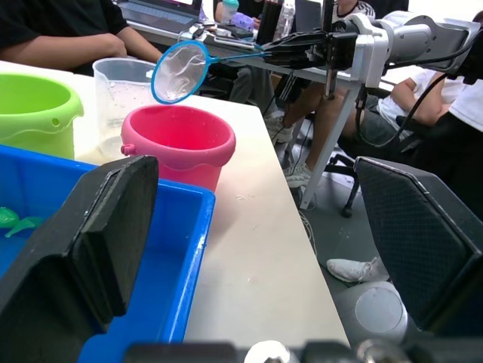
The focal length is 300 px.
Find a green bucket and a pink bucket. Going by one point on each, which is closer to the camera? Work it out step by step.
Green bucket: at (29, 116), depth ≈ 25.8 cm
Pink bucket: at (192, 143), depth ≈ 35.8 cm
Comparison: 25.8 < 35.8
Answer: green bucket
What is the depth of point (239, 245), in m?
0.320
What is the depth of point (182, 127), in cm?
35.3
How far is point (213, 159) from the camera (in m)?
0.281
